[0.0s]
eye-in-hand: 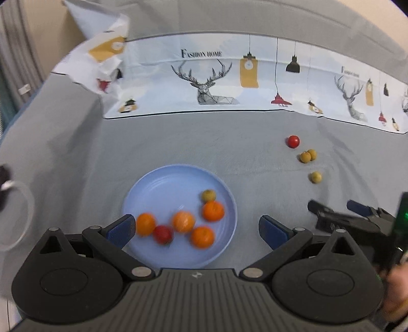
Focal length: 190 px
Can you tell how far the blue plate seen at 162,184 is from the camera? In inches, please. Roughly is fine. In camera coordinates, the blue plate seen at 162,184 has a depth of 14 inches.
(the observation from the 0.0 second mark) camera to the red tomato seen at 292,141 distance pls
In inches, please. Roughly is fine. The red tomato seen at 292,141 is at a depth of 17 inches.
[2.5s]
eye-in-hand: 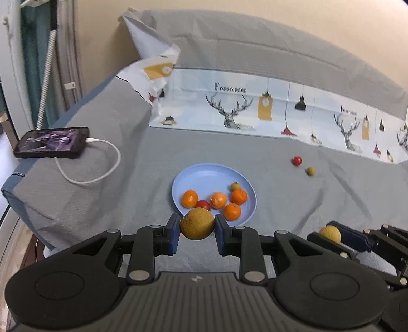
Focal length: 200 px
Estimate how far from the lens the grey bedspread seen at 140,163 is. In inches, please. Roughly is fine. The z-distance from the camera to the grey bedspread seen at 140,163 is 20 inches.
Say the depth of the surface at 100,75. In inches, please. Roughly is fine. The surface at 100,75 is at a depth of 34 inches.
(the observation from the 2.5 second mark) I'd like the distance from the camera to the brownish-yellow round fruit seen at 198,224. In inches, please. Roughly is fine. Along the camera's viewing axis, the brownish-yellow round fruit seen at 198,224 is 5 inches out.
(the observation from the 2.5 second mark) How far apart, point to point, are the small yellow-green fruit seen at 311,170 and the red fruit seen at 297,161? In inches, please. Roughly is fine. The segment joining the small yellow-green fruit seen at 311,170 and the red fruit seen at 297,161 has a length of 2 inches.
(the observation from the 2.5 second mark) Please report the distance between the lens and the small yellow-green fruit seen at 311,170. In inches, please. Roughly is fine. From where the picture was taken, the small yellow-green fruit seen at 311,170 is about 22 inches away.
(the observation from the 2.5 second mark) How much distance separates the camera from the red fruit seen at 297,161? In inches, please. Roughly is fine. The distance between the lens and the red fruit seen at 297,161 is 23 inches.
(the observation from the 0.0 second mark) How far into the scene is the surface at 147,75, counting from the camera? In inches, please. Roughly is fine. Measured from the camera, the surface at 147,75 is 21 inches away.
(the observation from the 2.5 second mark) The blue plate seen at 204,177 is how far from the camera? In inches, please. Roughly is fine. The distance between the camera and the blue plate seen at 204,177 comes out to 20 inches.
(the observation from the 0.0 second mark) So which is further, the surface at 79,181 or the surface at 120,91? Of the surface at 79,181 and the surface at 120,91, the more distant from the viewpoint is the surface at 120,91.
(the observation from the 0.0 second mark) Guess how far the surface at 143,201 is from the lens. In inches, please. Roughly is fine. The distance from the camera to the surface at 143,201 is 13 inches.
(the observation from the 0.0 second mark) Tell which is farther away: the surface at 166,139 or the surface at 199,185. Depth comparison of the surface at 166,139 and the surface at 199,185: the farther is the surface at 166,139.
